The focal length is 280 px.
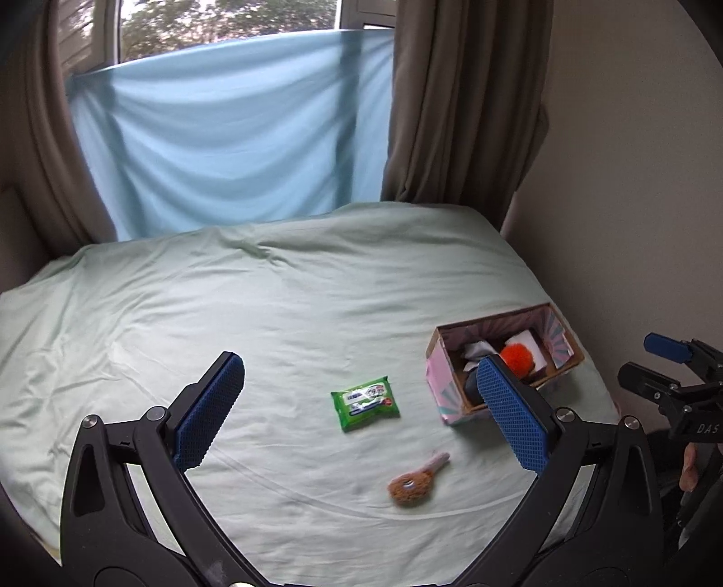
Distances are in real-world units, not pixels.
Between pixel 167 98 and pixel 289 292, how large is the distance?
0.776m

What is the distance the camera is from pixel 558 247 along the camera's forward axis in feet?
2.434

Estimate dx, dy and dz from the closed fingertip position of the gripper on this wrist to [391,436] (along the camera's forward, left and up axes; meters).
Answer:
(0.287, -0.053, -0.232)

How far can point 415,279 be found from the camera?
0.687m

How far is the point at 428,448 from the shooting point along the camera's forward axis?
40.2cm

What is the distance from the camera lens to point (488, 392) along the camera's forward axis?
95mm

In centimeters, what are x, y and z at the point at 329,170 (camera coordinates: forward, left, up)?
(96.0, 11.6, 40.0)

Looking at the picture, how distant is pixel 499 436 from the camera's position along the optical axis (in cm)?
40.9

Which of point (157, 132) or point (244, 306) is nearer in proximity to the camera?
point (244, 306)

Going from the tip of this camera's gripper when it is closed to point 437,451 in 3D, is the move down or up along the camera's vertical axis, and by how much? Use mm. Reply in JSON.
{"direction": "down", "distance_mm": 256}

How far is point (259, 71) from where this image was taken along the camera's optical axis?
64.6 centimetres

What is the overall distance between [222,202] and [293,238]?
0.419 metres

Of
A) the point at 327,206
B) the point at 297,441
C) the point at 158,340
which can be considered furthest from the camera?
the point at 327,206

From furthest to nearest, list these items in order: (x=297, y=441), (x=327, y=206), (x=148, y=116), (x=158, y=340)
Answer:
(x=327, y=206), (x=148, y=116), (x=158, y=340), (x=297, y=441)

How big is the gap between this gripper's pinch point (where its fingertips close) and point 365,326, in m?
0.455

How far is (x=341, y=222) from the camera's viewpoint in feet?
2.508

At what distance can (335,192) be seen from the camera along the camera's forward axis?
40.43 inches

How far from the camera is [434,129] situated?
27.96 inches

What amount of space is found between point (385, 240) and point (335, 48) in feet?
2.147

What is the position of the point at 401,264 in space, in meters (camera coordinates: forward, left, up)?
(0.719, -0.107, 0.041)

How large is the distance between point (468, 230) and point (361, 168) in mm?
455

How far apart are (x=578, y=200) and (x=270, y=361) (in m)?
0.937

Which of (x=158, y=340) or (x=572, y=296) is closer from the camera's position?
(x=158, y=340)

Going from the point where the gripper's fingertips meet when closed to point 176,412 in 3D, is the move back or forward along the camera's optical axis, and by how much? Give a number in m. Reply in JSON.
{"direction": "back", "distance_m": 0.066}

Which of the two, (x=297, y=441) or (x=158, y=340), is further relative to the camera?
(x=158, y=340)

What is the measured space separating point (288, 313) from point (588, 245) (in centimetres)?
85.7

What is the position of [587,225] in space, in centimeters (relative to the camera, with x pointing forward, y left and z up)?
(61.3, -67.6, 16.3)
